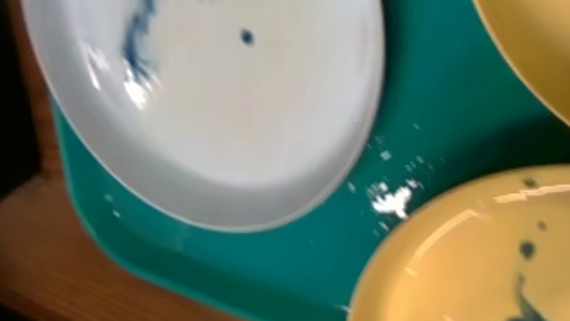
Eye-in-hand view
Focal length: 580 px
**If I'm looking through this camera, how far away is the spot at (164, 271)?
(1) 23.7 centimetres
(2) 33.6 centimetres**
2

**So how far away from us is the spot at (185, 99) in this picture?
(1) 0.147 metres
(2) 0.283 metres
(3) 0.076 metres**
2

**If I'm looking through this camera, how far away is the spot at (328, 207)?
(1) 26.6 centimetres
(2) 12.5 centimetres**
1

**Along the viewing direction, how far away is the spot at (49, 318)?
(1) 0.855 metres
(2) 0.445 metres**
2

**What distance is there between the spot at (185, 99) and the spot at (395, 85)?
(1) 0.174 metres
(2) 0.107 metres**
2

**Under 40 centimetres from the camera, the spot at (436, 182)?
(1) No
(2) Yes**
2

